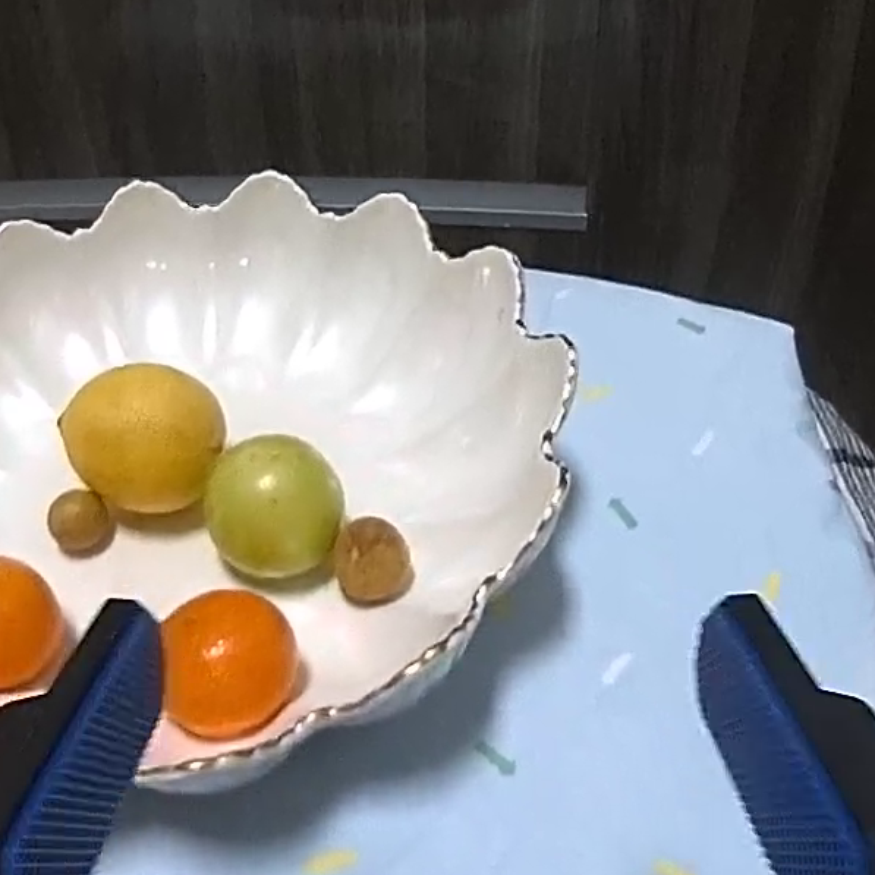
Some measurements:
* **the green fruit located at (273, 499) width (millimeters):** 46
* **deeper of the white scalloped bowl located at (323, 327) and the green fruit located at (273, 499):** white scalloped bowl
